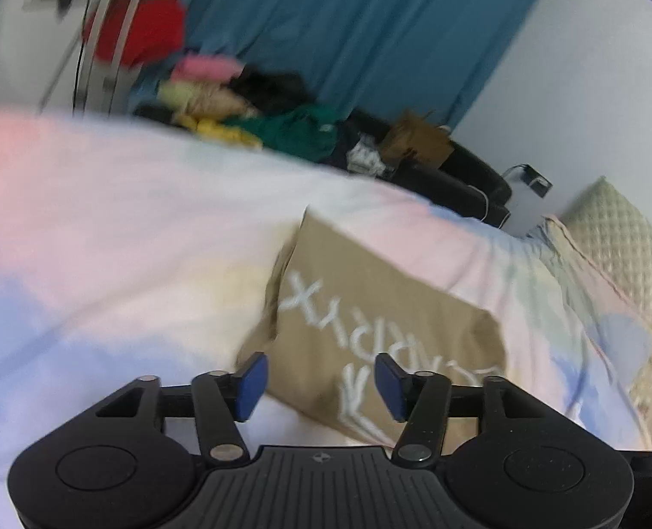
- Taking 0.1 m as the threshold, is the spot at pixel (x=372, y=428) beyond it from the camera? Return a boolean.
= True
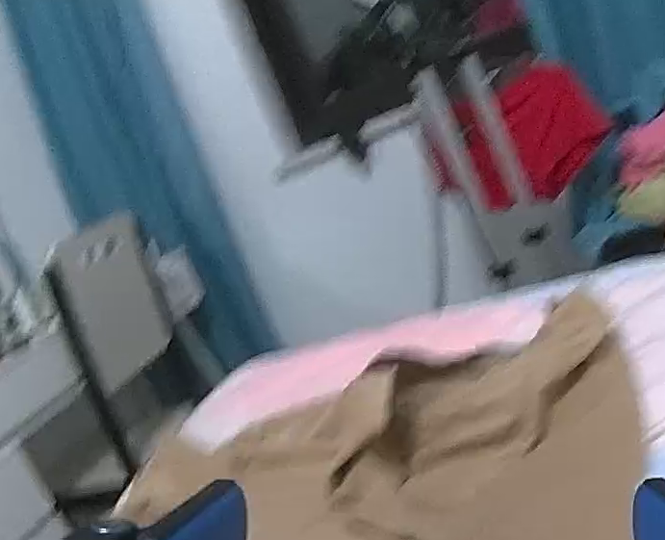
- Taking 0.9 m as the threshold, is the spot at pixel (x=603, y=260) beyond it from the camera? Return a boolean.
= True
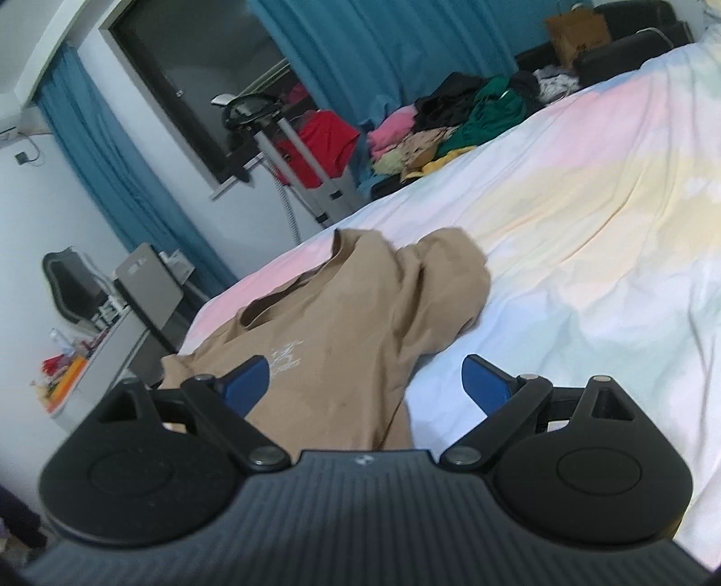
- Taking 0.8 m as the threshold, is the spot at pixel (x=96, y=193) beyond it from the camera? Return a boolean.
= True
